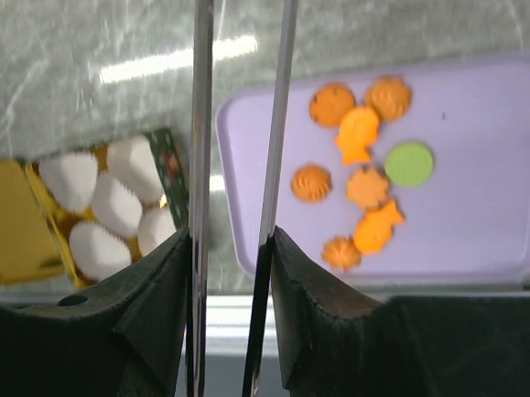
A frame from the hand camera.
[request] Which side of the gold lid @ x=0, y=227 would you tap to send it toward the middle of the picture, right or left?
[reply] left
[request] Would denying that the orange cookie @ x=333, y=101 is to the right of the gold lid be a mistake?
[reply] yes
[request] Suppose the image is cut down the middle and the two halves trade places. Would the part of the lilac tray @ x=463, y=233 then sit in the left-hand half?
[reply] yes
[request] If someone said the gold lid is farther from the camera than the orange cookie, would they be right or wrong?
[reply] right
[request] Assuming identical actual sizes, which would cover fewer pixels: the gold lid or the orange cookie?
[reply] the gold lid
